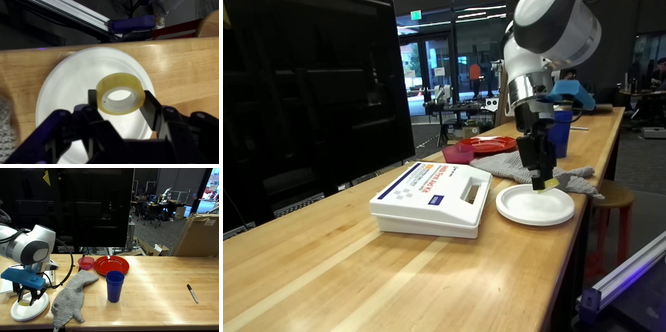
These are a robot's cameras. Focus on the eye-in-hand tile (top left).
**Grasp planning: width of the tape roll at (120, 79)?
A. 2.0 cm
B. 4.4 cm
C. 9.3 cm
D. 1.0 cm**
B. 4.4 cm

